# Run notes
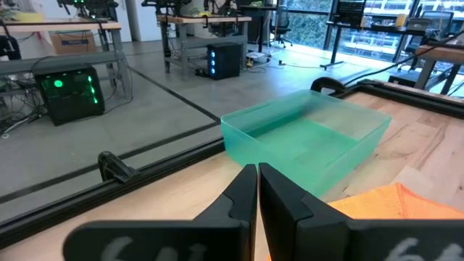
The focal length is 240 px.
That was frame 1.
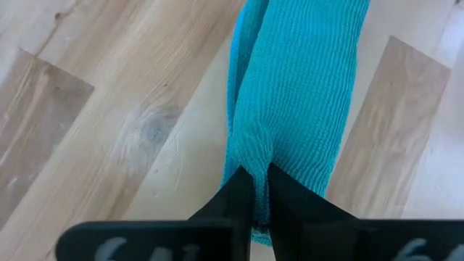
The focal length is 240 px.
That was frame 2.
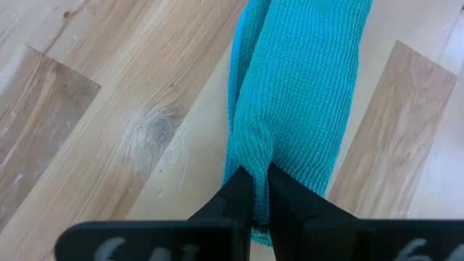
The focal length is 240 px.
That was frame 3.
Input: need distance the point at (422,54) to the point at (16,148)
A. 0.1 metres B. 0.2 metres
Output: B. 0.2 metres
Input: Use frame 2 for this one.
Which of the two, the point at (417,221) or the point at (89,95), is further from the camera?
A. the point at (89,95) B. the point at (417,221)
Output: A. the point at (89,95)
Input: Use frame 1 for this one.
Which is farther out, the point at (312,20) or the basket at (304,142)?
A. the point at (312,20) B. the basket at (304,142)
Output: A. the point at (312,20)
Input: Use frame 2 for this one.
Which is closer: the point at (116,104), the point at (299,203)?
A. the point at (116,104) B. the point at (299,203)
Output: B. the point at (299,203)
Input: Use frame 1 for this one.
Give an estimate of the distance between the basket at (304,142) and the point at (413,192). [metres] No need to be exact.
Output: 0.2 metres
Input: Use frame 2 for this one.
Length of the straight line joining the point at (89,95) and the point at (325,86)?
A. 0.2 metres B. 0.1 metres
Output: B. 0.1 metres
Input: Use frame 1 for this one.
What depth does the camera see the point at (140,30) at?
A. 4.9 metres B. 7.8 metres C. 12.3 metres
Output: A. 4.9 metres
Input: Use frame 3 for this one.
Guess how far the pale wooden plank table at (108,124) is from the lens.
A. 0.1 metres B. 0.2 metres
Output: A. 0.1 metres
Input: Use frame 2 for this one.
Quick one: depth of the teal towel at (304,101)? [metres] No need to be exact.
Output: 0.1 metres
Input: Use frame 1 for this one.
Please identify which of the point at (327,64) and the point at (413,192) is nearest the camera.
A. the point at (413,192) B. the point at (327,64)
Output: A. the point at (413,192)
